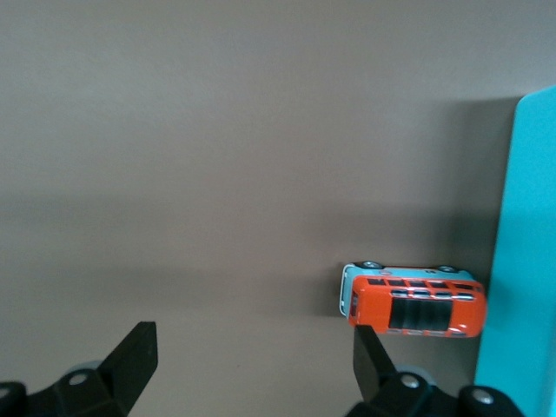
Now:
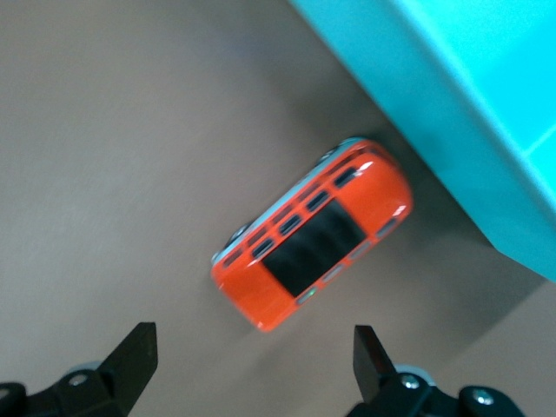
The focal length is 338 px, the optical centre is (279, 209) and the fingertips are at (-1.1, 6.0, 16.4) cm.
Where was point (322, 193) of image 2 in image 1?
[448, 293]
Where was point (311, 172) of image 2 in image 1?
[436, 271]
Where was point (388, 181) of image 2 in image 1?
[478, 314]
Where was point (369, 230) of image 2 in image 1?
[450, 329]
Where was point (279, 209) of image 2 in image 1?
[415, 279]
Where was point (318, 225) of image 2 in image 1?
[435, 307]
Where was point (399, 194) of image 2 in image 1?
[476, 325]
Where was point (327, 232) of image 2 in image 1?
[436, 314]
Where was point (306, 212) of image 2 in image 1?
[433, 295]
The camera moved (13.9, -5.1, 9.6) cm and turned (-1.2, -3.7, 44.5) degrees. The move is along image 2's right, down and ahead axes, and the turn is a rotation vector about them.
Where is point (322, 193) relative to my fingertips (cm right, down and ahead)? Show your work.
In image 1: (448, 293)
Lens distortion: small
Without the rotation = (448, 293) rotated by (1.2, 3.7, -44.5) degrees = (483, 133)
Shift in x = 483 - 322 = 161 px
Pixels from centre = 483 - 279 = 204 px
Depth = (focal length * move right - pixels from centre * move ahead) / shift = (338 * 13.9 - 204 * 9.6) / 161 = (4698.2 - 1958.4) / 161 = 2739.8 / 161 = 17.0 cm
Right of the camera = (x - centre x) * depth / focal length = (322 - 279) * 17.0 / 338 = 2.2 cm
Down from the camera = (y - centre y) * depth / focal length = (193 - 209) * 17.0 / 338 = -0.8 cm
Offset = (right, down, depth) - fingertips = (2.2, -0.8, 17.0) - (-1.1, 6.0, 16.4) = (3.3, -6.8, 0.6) cm
Between the fingers? no
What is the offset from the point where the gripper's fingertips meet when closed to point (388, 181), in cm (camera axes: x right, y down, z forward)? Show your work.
In image 1: (478, 314)
Lens distortion: small
Without the rotation = (478, 314) rotated by (1.2, 3.7, -44.5) degrees = (522, 127)
Shift in x = 522 - 388 = 134 px
Pixels from centre = 522 - 279 = 243 px
Depth = (focal length * move right - pixels from centre * move ahead) / shift = (338 * 13.9 - 243 * 9.6) / 134 = (4698.2 - 2332.8) / 134 = 2365.4 / 134 = 17.7 cm
Right of the camera = (x - centre x) * depth / focal length = (388 - 279) * 17.7 / 338 = 5.7 cm
Down from the camera = (y - centre y) * depth / focal length = (181 - 209) * 17.7 / 338 = -1.5 cm
Offset = (right, down, depth) - fingertips = (5.7, -1.5, 17.7) - (-1.1, 6.0, 16.4) = (6.8, -7.5, 1.3) cm
Between the fingers? no
